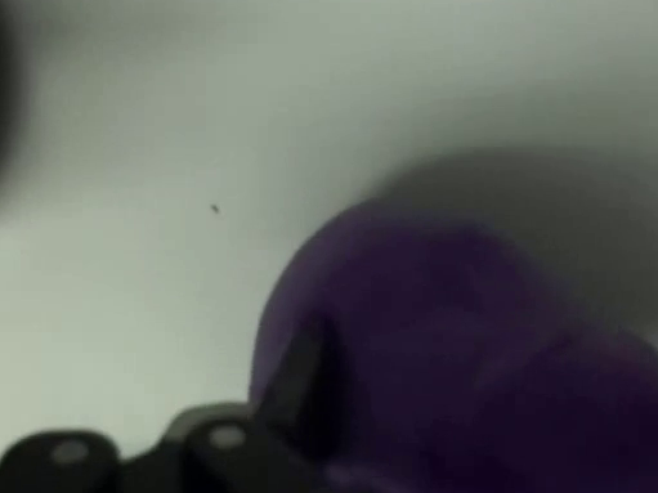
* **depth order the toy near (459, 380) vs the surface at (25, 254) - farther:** The surface at (25, 254).
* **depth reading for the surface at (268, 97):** 0.186 m.
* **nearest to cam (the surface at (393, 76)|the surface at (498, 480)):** The surface at (498, 480).
